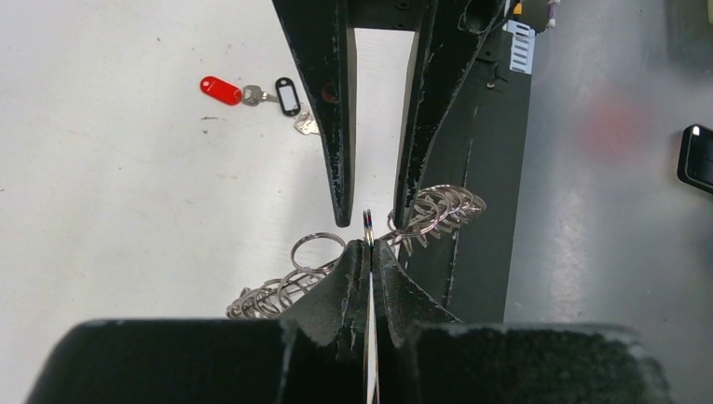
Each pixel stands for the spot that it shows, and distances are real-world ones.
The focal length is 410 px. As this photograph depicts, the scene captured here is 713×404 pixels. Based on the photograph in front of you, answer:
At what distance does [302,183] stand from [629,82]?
435 millimetres

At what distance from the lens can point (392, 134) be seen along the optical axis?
0.448 metres

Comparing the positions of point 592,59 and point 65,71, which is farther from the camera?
point 592,59

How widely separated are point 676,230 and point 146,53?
0.640 m

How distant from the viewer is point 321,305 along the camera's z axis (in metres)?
0.086

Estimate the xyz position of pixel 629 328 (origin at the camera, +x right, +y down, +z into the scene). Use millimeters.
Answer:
(306, 142, 434)

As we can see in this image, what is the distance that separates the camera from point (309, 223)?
416 mm

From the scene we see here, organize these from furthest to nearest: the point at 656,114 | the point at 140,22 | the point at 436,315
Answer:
1. the point at 656,114
2. the point at 140,22
3. the point at 436,315

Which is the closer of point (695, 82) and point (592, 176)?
point (592, 176)

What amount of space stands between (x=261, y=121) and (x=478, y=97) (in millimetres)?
249

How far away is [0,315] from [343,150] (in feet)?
1.378

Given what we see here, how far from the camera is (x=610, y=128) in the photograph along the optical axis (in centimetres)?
48.4

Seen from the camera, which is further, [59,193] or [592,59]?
[592,59]

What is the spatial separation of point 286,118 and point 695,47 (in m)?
0.553

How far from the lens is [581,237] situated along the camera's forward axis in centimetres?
45.2

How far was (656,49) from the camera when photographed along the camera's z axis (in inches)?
20.11

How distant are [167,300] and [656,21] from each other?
2.246ft

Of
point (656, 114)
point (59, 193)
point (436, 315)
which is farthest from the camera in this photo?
point (656, 114)

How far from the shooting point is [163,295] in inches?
15.32

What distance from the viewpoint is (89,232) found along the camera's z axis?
392 mm

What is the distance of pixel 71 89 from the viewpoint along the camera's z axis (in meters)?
0.420

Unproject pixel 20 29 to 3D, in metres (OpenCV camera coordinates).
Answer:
(-0.342, -0.176, 0.426)

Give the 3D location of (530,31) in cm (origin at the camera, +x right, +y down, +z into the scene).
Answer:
(21.9, -21.4, 49.4)
